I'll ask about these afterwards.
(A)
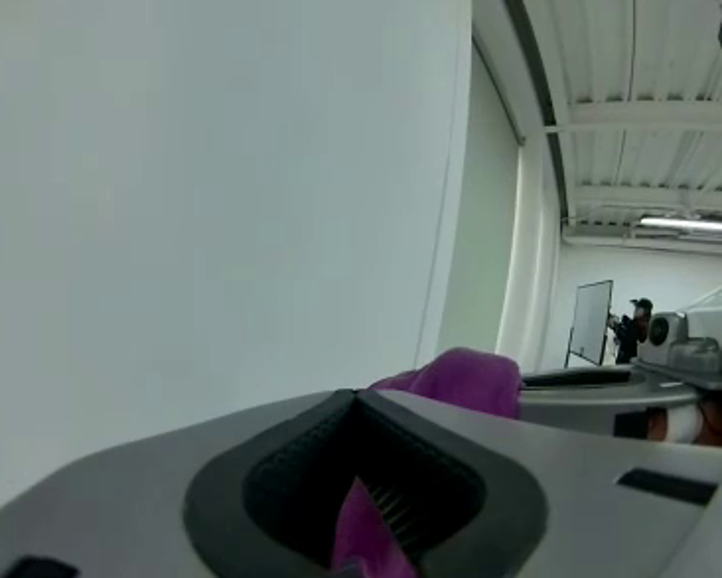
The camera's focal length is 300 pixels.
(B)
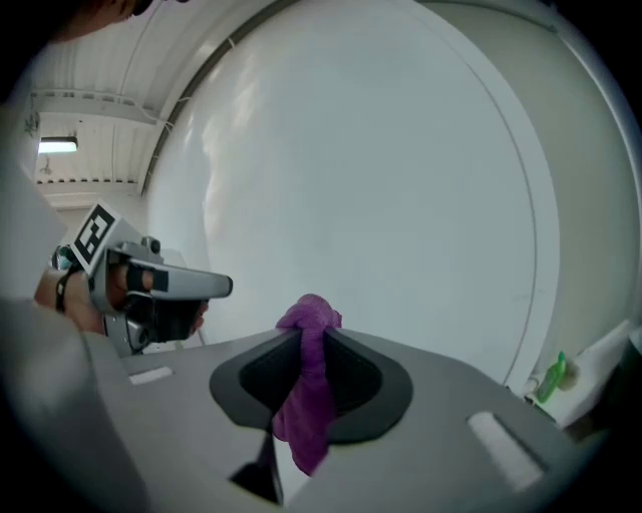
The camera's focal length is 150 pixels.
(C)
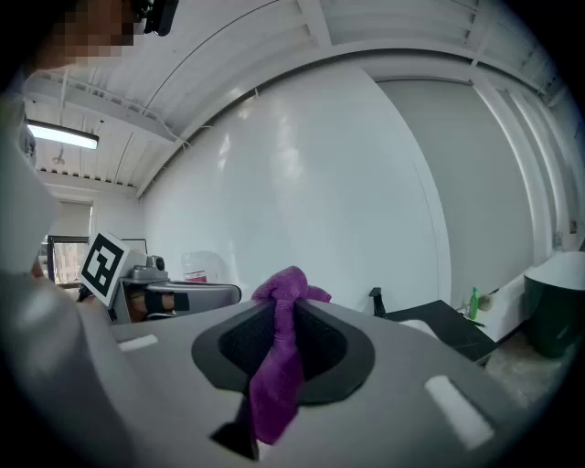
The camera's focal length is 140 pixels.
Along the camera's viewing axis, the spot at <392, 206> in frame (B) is 10.8 inches out.
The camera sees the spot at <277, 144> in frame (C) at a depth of 36.6 inches.
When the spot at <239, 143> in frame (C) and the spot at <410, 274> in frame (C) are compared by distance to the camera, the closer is the spot at <410, 274> in frame (C).
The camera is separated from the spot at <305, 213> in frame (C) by 33.2 inches.
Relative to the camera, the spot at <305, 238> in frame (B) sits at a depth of 14.6 inches.
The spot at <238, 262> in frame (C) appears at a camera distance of 40.7 inches.
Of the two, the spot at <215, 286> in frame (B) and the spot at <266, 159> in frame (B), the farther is the spot at <266, 159> in frame (B).
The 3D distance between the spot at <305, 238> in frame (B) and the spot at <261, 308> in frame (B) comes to 11.7 inches.
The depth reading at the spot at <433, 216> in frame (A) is 23.5 inches.
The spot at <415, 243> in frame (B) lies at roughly 10.4 inches from the camera.
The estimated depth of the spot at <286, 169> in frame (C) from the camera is 35.3 inches.
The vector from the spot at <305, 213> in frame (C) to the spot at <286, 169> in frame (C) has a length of 13.4 inches.
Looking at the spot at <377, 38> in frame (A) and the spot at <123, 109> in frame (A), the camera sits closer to the spot at <123, 109> in frame (A).
